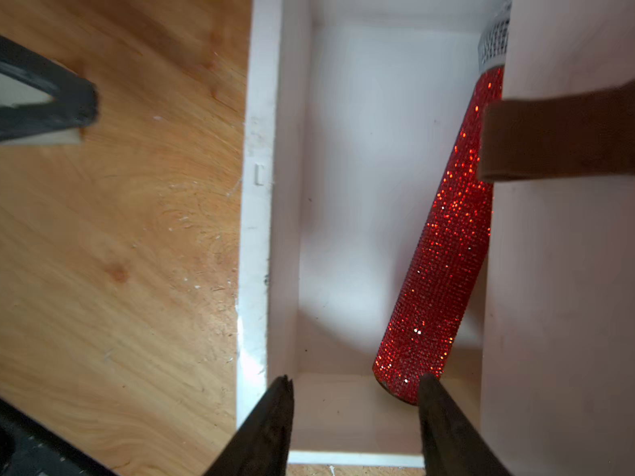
gripper-frame up/down to the red glitter microphone near (x=444, y=250) (cm; use signs: + is down): -1.2
gripper-frame up/down to the pulled-out bottom drawer near (x=260, y=208) (cm; count down as positive): -4.4
remaining end effector advance to the pulled-out bottom drawer near (x=260, y=208) (cm): 5.2
